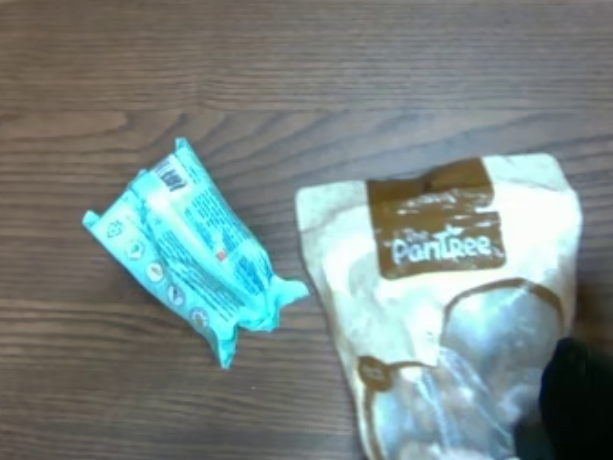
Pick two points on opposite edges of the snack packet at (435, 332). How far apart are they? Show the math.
Real size ≈ 12.8 cm
Endpoints: (338, 348), (573, 311)
Size in the image = √((573 - 338)² + (348 - 311)²) = 238 px
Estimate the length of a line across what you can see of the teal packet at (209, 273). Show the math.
Real size ≈ 11.0 cm
Endpoints: (133, 180), (255, 329)
Size in the image = √((255 - 133)² + (329 - 180)²) = 193 px
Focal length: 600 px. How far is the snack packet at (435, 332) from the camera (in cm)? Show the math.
Depth = focal length · real size / size in the image = 600 · 12.8 / 238 = 32.3 cm
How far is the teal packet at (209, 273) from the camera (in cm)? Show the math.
Depth = focal length · real size / size in the image = 600 · 11.0 / 193 = 34.2 cm
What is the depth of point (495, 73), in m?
0.37
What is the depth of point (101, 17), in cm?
40.5
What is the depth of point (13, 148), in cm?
39.2
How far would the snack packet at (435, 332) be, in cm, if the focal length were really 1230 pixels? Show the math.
Depth = focal length · real size / size in the image = 1230 · 12.8 / 238 = 66.2 cm
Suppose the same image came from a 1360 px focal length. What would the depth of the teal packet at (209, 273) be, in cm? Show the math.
Depth = focal length · real size / size in the image = 1360 · 11.0 / 193 = 77.5 cm
